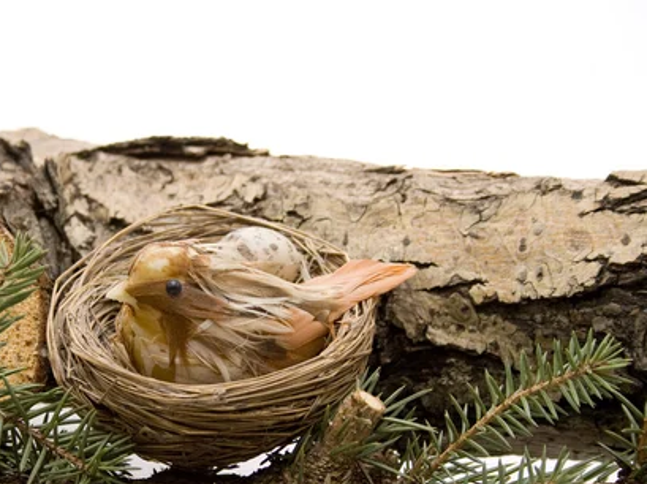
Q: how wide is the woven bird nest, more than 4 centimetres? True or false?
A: True
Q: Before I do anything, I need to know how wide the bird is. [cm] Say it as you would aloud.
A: Four centimetres
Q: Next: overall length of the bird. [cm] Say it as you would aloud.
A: Nine centimetres
